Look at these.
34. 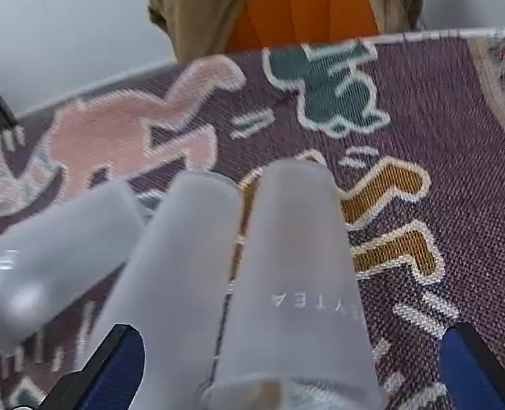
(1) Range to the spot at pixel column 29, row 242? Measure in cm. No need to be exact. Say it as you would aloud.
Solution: Twenty-seven centimetres
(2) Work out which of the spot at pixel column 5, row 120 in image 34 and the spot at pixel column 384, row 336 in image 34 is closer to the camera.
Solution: The spot at pixel column 384, row 336 in image 34
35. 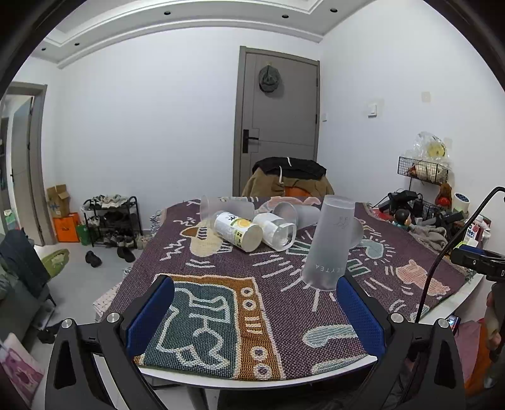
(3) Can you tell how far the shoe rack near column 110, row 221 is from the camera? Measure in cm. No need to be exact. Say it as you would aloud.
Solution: One hundred sixty centimetres
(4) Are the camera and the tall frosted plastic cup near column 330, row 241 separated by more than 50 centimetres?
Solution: No
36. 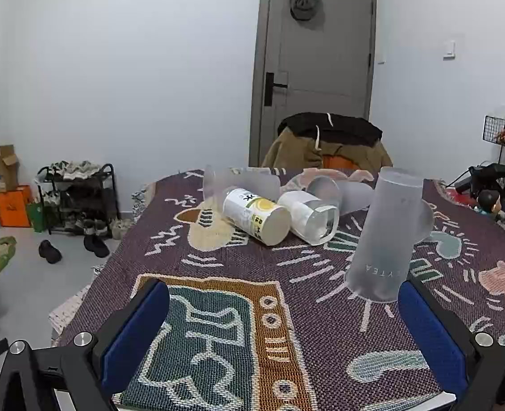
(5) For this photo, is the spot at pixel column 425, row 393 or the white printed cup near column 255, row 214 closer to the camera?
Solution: The spot at pixel column 425, row 393
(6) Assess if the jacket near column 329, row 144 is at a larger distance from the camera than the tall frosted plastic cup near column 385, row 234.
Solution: Yes
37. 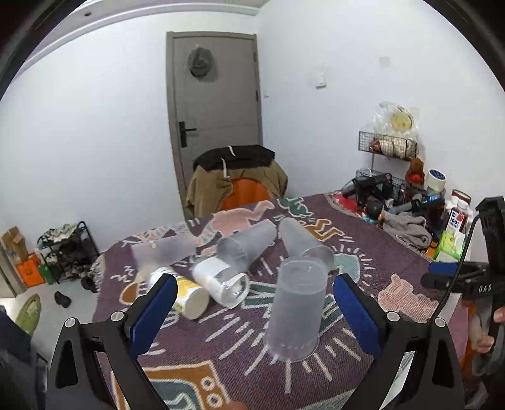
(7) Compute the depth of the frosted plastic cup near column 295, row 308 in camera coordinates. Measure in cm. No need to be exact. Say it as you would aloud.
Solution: Nineteen centimetres
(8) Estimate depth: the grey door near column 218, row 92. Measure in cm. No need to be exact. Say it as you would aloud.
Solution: One hundred forty-nine centimetres
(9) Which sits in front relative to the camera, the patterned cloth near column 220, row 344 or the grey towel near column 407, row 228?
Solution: The patterned cloth
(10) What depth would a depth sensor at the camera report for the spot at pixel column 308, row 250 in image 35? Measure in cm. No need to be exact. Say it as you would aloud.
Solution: Forty-five centimetres
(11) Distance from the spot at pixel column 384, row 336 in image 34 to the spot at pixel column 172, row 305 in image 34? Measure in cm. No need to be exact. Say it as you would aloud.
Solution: Thirteen centimetres
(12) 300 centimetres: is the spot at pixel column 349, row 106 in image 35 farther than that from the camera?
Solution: No
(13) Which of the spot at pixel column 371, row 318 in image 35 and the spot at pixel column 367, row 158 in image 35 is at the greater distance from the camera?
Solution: The spot at pixel column 367, row 158 in image 35
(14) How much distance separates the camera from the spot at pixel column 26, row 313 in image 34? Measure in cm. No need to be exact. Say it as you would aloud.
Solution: Twenty-seven centimetres
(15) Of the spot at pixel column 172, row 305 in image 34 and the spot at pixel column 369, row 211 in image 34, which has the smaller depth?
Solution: The spot at pixel column 172, row 305 in image 34
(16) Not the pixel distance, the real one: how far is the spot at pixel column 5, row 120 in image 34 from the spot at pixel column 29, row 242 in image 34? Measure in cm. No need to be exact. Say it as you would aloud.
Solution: One hundred ninety-four centimetres
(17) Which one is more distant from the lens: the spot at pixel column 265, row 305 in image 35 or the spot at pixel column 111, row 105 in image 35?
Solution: The spot at pixel column 111, row 105 in image 35
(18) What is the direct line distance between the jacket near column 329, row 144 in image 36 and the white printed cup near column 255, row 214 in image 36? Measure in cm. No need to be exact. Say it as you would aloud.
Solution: Ninety-eight centimetres
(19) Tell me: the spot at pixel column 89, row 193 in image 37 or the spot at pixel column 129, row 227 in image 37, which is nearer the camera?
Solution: The spot at pixel column 89, row 193 in image 37
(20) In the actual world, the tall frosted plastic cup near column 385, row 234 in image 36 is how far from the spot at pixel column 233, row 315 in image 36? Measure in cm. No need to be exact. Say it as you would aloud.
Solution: Nineteen centimetres
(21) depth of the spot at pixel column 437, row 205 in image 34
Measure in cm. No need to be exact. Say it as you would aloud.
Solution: Twenty-nine centimetres
